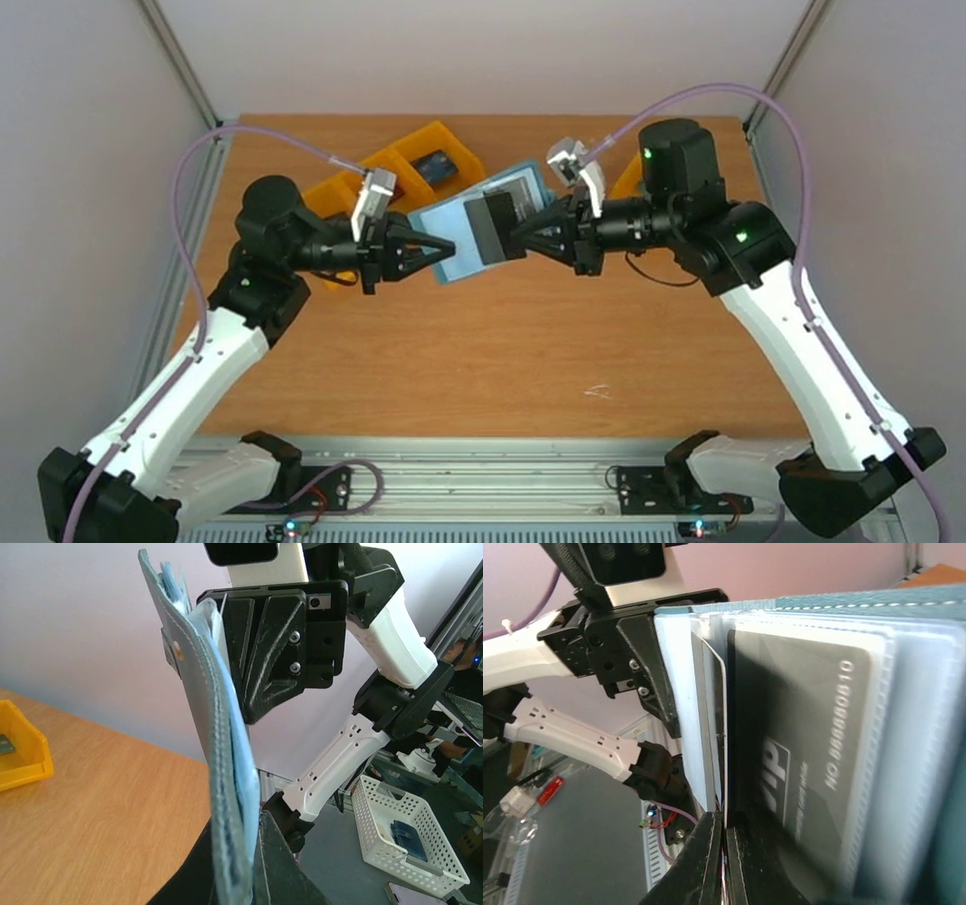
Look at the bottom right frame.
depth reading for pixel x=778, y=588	71.8 centimetres
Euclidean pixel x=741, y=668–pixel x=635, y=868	57.3 centimetres
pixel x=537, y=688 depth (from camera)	72.0 centimetres
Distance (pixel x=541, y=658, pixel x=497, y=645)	6.1 centimetres
